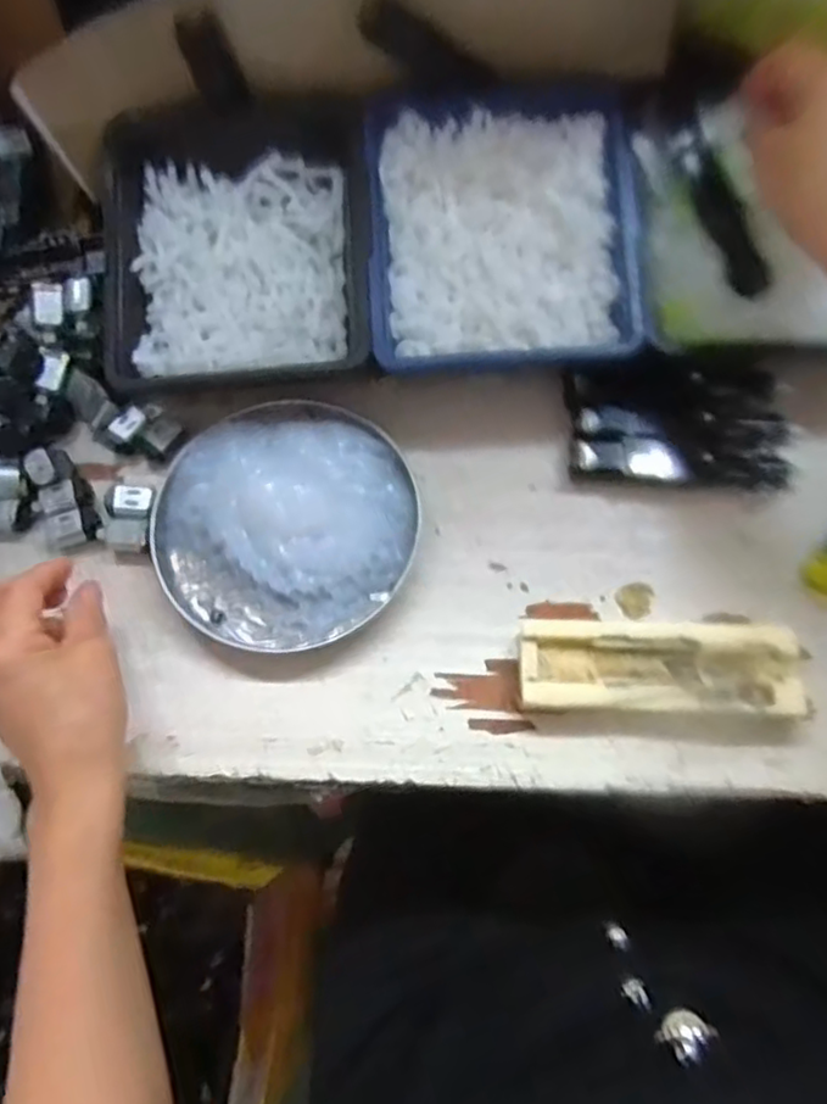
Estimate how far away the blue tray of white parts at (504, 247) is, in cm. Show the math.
Opposite edges: (504, 89), (504, 368)
Actual span ≈ 15.7 cm
Apparent span = 368 - 89 = 279 px
Focal length ≈ 770 px
Distance = focal length * actual span / apparent span = 770 * 15.7 / 279 = 43.3 cm
